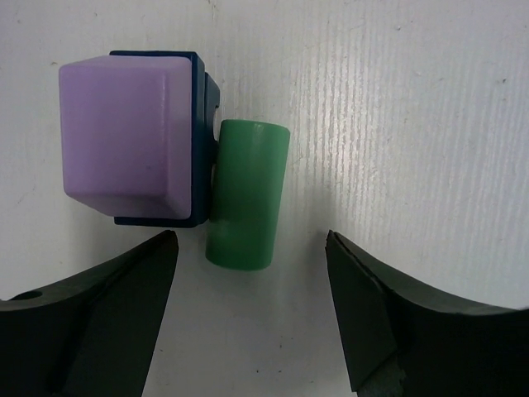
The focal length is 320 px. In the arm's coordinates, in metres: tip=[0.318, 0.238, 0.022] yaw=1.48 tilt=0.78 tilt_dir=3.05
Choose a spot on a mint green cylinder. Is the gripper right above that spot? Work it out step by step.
Mint green cylinder: pixel (249, 177)
Going straight down, the gripper lands at: (251, 239)
Offset right in the picture ≈ -0.001 m
Offset up in the picture ≈ 0.029 m
Picture right, in the arm's axes = (cos(yaw), sin(yaw)) = (cos(1.48), sin(1.48)) = (0.091, 0.996)
Picture up, in the arm's axes = (-sin(yaw), cos(yaw)) = (-0.996, 0.091)
Move = offset right * picture right + offset up * picture up = -0.001 * (0.091, 0.996) + 0.029 * (-0.996, 0.091) = (-0.029, 0.002) m
New position = tip + move = (0.318, 0.238) + (-0.029, 0.002) = (0.289, 0.240) m
Distance to move = sqrt((-0.029)^2 + 0.002^2) = 0.029 m
Lined up (within 0.02 m)? 0.029 >= 0.02, so no
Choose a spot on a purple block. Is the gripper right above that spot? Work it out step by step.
Purple block: pixel (126, 105)
Going straight down, the gripper lands at: (251, 239)
Offset right in the picture ≈ -0.031 m
Offset up in the picture ≈ 0.048 m
Picture right, in the arm's axes = (cos(yaw), sin(yaw)) = (cos(1.48), sin(1.48)) = (0.091, 0.996)
Picture up, in the arm's axes = (-sin(yaw), cos(yaw)) = (-0.996, 0.091)
Move = offset right * picture right + offset up * picture up = -0.031 * (0.091, 0.996) + 0.048 * (-0.996, 0.091) = (-0.051, -0.027) m
New position = tip + move = (0.318, 0.238) + (-0.051, -0.027) = (0.267, 0.211) m
Distance to move = sqrt((-0.051)^2 + (-0.027)^2) = 0.058 m
Lined up (within 0.02 m)? 0.058 >= 0.02, so no
